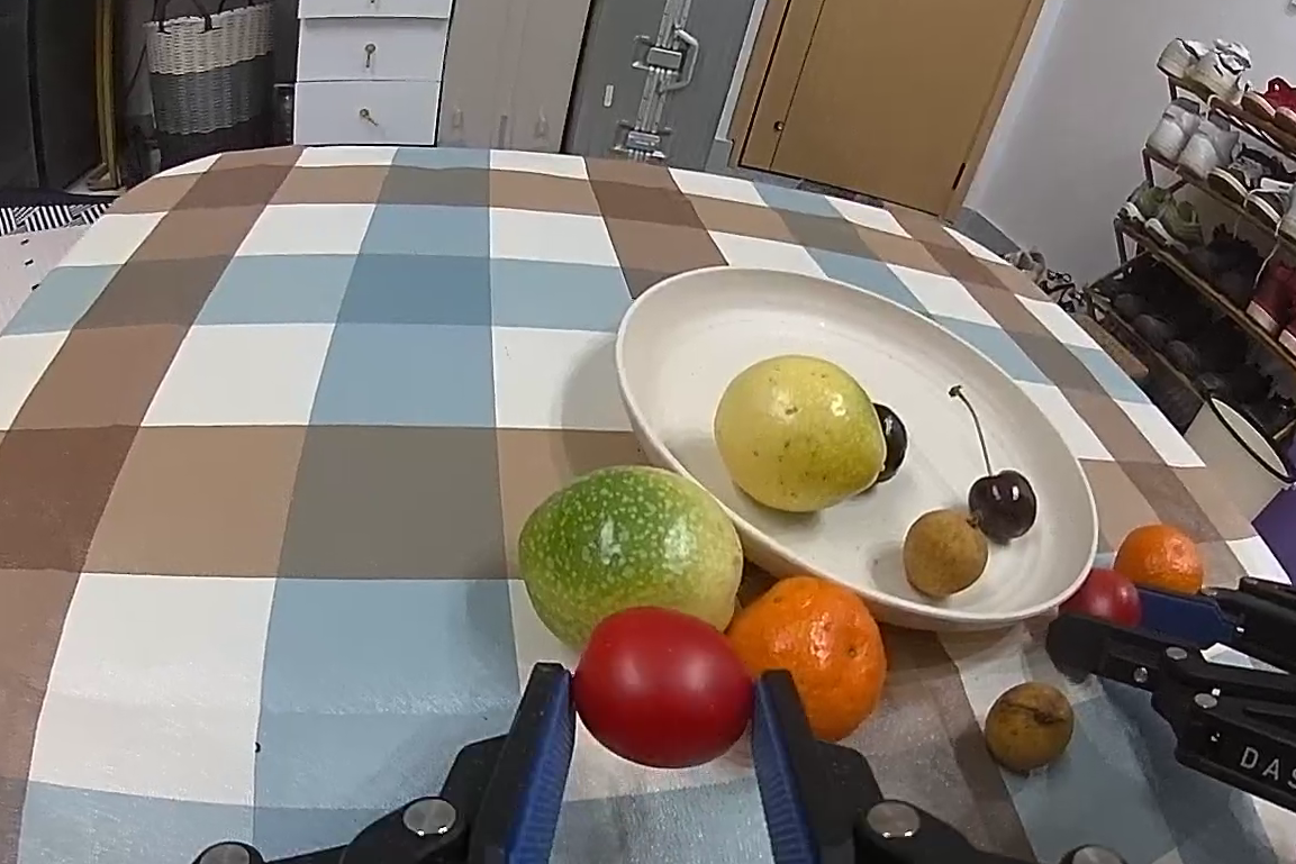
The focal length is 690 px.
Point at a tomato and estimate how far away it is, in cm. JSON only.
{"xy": [664, 693], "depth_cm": 11.2}
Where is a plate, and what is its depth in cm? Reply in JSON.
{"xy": [695, 328], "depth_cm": 28.3}
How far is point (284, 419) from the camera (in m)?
0.21
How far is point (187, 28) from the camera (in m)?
0.96
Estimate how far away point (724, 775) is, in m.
0.16
